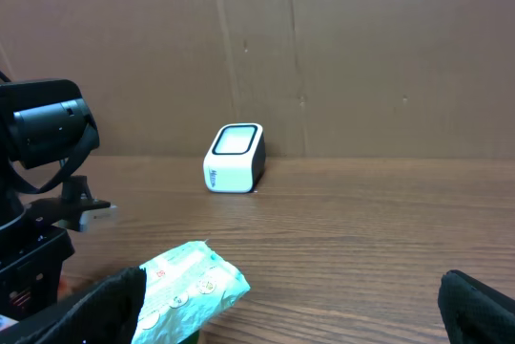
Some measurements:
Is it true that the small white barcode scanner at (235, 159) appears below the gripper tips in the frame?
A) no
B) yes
A

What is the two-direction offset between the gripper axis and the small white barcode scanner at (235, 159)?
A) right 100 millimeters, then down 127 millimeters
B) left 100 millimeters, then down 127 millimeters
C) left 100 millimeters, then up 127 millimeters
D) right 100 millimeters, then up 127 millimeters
B

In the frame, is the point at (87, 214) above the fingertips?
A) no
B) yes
B

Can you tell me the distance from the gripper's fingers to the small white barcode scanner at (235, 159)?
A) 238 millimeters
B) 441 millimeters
B

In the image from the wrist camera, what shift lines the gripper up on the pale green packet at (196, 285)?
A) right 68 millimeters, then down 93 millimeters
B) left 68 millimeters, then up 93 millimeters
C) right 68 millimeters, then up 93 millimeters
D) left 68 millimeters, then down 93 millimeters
D

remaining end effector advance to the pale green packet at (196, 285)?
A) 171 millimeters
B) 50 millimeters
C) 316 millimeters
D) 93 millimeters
D

